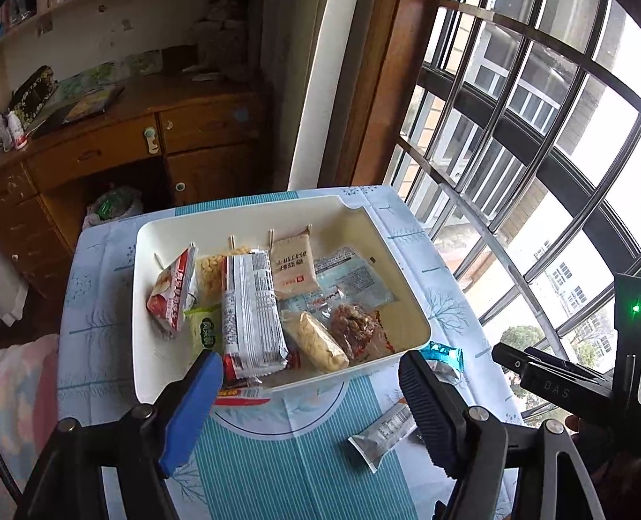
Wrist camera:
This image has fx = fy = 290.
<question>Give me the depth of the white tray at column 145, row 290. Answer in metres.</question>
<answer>The distance between the camera and the white tray at column 145, row 290 comes out to 0.302m.</answer>
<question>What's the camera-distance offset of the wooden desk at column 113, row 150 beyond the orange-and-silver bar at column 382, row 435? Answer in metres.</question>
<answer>Taking the orange-and-silver bar at column 382, row 435 as the reference, the wooden desk at column 113, row 150 is farther away by 0.375m.</answer>
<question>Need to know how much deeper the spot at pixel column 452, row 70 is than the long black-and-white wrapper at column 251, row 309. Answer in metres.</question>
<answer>The depth of the spot at pixel column 452, row 70 minus the depth of the long black-and-white wrapper at column 251, row 309 comes out to 0.234m.</answer>
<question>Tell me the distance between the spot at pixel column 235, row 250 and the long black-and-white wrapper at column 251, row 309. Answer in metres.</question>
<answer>Going straight from the spot at pixel column 235, row 250 to the long black-and-white wrapper at column 251, row 309 covers 0.166m.</answer>
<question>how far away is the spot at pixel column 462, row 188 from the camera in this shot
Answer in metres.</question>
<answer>In camera coordinates, the spot at pixel column 462, row 188 has a depth of 0.527m.</answer>
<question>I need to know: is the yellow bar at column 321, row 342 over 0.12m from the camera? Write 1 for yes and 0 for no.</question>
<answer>1</answer>
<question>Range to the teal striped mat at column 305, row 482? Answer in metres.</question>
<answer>The camera sees the teal striped mat at column 305, row 482 at a depth of 0.247m.</answer>
